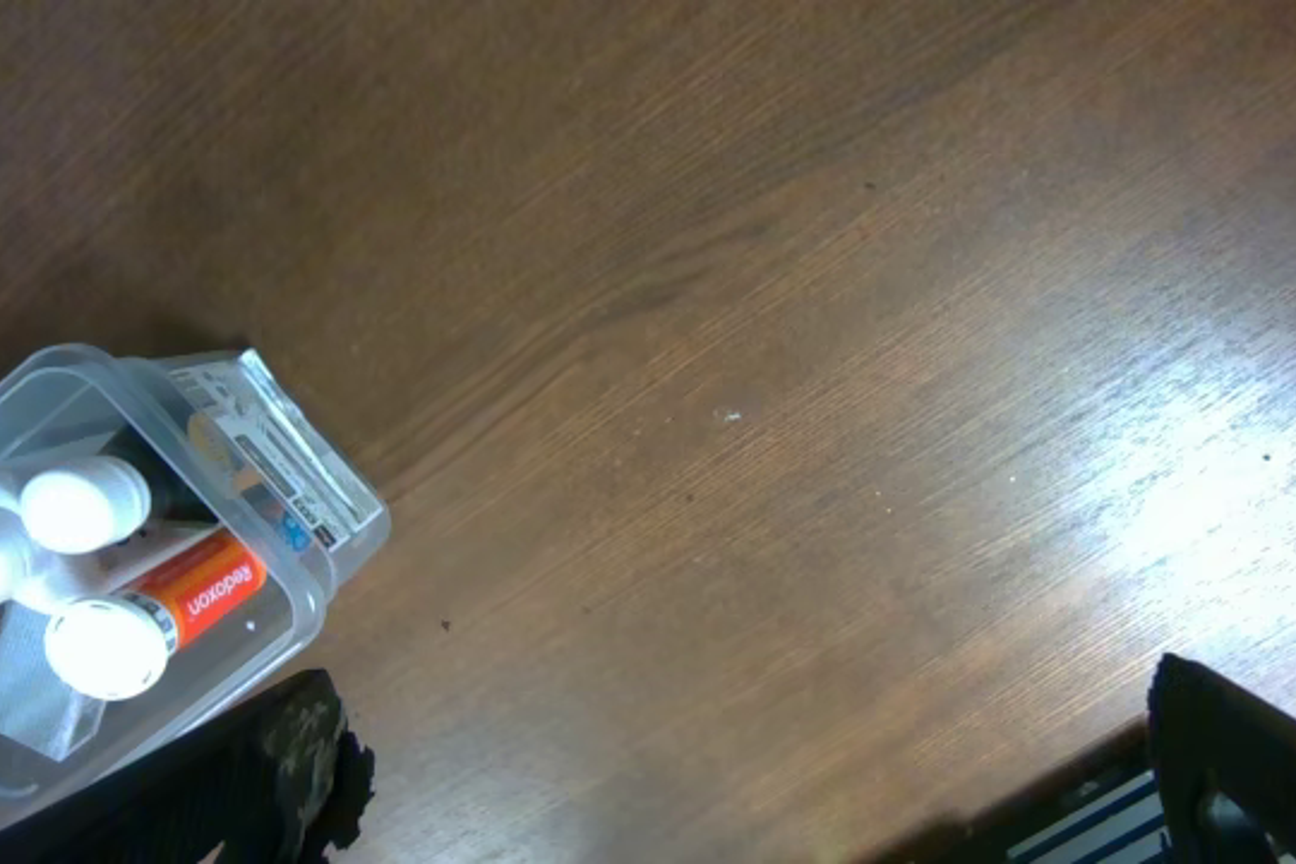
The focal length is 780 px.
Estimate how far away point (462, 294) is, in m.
0.349
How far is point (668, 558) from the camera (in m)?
0.378
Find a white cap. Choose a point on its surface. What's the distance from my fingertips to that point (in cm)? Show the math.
Where the fingertips would meet: pixel (713, 715), depth ≈ 9.5 cm
White cap: pixel (85, 502), depth ≈ 25.2 cm
Ahead = object depth - fingertip depth = 25.2 - 9.5 = 15.7 cm
Right of the fingertips ≈ -20.6 cm
Down from the fingertips ≈ -1.1 cm
Total distance = √(ahead² + right² + down²) = √(15.7² + (-20.6)² + (-1.1)²) = 25.9 cm
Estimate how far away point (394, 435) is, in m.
0.365
